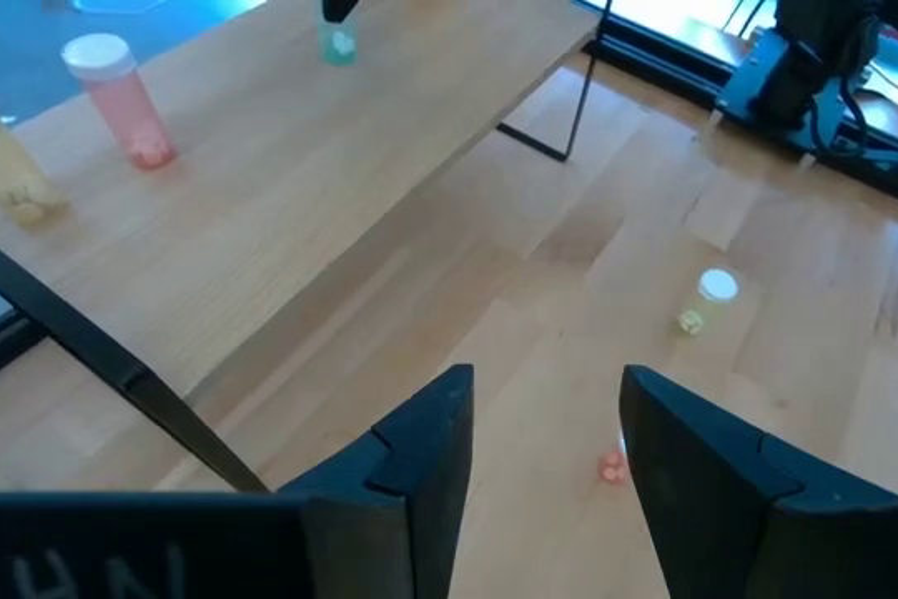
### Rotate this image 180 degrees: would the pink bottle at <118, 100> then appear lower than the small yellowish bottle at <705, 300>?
yes

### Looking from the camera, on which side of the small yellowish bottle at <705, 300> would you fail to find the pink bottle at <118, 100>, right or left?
right

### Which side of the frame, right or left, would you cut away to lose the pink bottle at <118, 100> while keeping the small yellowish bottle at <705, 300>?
left

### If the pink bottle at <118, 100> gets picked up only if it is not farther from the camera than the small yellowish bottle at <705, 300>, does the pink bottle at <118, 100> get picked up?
yes

